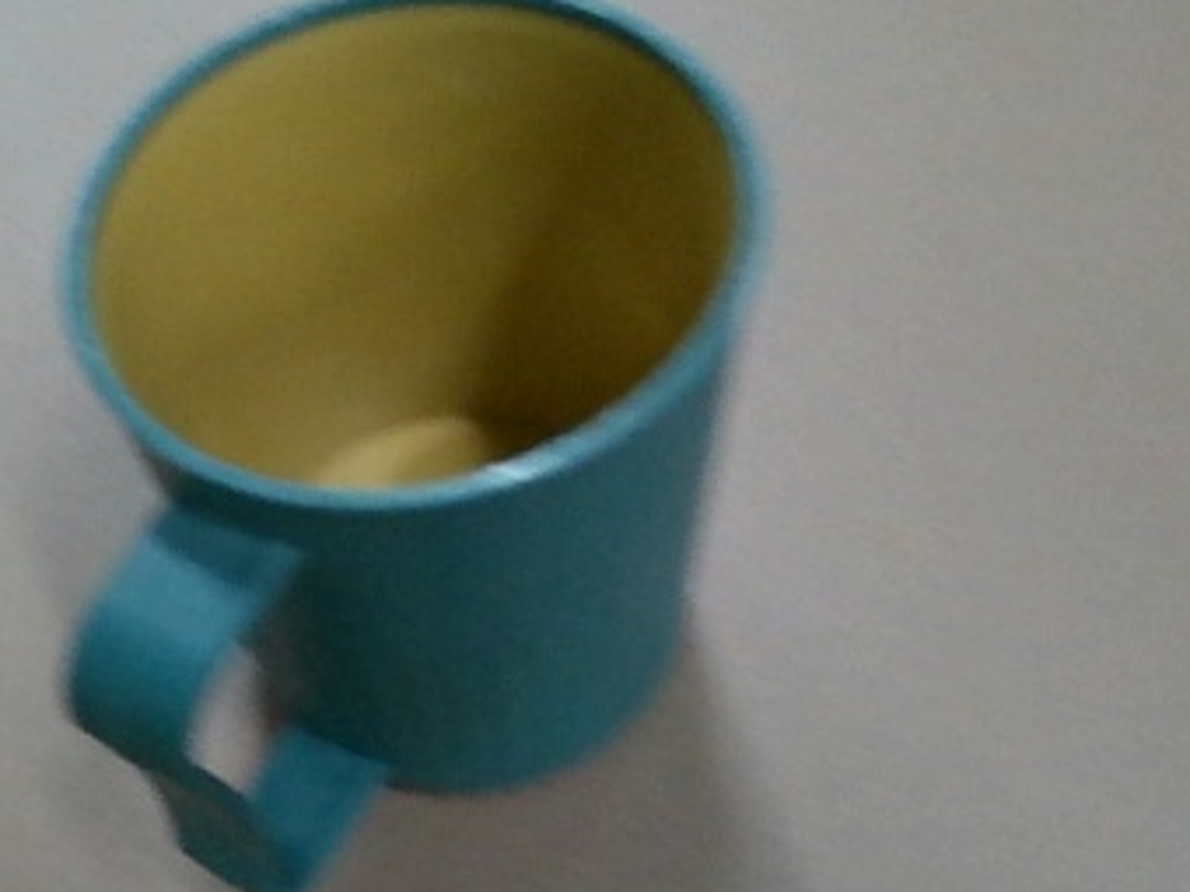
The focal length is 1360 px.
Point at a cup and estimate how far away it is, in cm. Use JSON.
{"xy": [414, 257], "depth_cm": 22.0}
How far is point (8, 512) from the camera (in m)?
0.261
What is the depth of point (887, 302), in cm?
26.3
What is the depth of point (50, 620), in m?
0.247
